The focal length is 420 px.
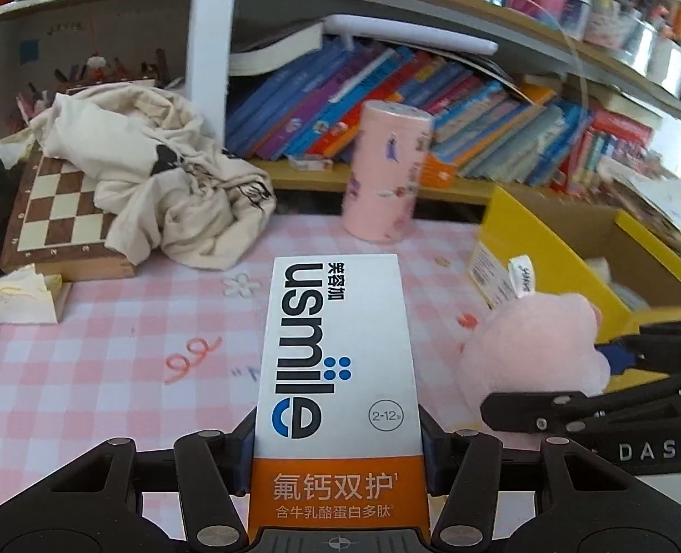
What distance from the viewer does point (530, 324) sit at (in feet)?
0.59

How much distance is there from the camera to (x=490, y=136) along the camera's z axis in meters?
0.62

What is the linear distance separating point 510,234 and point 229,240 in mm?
297

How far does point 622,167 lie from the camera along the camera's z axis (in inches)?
26.52

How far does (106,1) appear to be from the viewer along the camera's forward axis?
1.736ft

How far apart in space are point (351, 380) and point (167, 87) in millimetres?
511

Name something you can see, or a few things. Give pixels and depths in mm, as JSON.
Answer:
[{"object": "pink checked tablecloth", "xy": [107, 353], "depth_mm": 302}]

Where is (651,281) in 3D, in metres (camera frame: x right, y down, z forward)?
(0.409, -0.003, 0.435)

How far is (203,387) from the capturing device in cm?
29.5

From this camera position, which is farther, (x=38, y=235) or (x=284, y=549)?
(x=38, y=235)

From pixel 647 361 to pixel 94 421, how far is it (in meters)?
0.36

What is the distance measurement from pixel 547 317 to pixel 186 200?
0.35 m

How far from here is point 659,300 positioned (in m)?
0.42

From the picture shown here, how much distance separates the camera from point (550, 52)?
57.6 cm

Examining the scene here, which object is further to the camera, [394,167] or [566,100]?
[566,100]

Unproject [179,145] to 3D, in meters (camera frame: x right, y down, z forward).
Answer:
(-0.166, -0.138, 0.394)

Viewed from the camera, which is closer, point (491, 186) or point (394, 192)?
point (394, 192)

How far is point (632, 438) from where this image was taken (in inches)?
3.85
